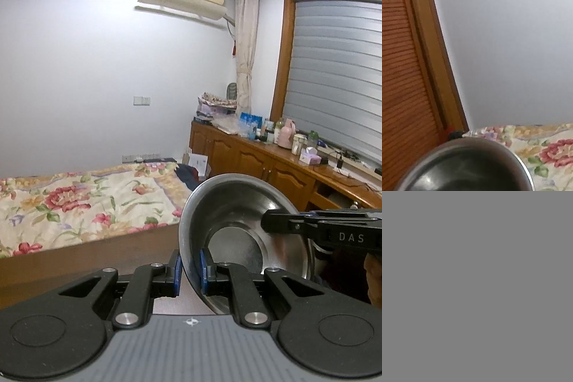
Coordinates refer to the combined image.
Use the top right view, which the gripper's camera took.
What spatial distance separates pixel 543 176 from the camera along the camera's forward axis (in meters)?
1.019

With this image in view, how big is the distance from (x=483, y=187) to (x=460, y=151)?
0.101 feet

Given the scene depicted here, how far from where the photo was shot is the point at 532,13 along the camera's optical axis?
6.867 feet

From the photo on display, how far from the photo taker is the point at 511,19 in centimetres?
219.9

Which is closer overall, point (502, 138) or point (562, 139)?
point (562, 139)

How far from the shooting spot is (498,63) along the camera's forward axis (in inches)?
92.85

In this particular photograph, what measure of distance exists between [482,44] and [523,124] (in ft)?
2.695

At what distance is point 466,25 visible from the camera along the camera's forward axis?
242.1 cm

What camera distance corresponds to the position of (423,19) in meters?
2.338

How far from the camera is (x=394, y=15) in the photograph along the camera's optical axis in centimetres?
136.0

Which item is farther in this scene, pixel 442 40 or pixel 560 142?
pixel 442 40

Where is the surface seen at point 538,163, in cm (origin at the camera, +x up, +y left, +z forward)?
(-30.1, -27.3, 113.7)

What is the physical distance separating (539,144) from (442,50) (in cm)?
152.4

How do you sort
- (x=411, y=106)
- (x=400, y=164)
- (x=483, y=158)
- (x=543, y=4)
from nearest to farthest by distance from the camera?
(x=483, y=158) < (x=400, y=164) < (x=411, y=106) < (x=543, y=4)

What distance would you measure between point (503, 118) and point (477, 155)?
7.570 ft

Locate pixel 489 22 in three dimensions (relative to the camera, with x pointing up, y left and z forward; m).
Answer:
(0.650, -0.086, 2.305)

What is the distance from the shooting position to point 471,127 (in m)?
2.645

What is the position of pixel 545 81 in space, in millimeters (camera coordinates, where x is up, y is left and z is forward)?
(121, -567, 2183)

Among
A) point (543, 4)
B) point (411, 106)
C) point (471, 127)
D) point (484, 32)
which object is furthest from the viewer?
point (471, 127)

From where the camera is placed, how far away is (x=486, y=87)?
247.7cm

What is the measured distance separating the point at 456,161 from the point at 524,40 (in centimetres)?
210.1

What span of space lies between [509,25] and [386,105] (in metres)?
1.356

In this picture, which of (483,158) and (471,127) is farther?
(471,127)
